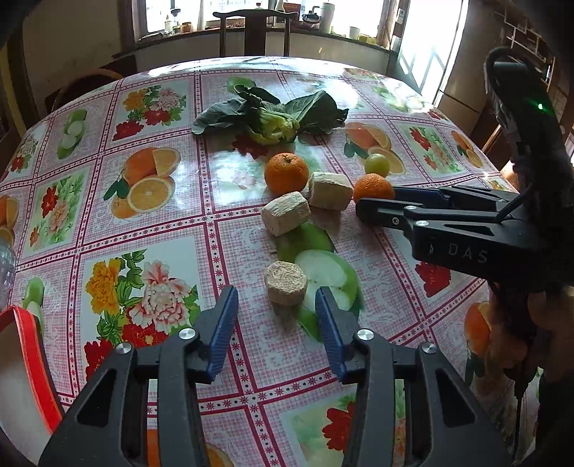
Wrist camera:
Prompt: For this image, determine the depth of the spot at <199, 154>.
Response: 19.3 cm

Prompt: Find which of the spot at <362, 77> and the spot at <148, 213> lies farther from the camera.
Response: The spot at <362, 77>

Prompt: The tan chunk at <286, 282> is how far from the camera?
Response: 11.6 cm

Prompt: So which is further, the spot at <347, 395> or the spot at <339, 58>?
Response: The spot at <339, 58>

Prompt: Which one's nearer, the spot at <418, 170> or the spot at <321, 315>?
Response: The spot at <321, 315>

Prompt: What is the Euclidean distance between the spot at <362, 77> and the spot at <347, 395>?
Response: 47.0 cm

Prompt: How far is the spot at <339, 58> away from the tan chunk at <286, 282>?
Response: 164.3 cm

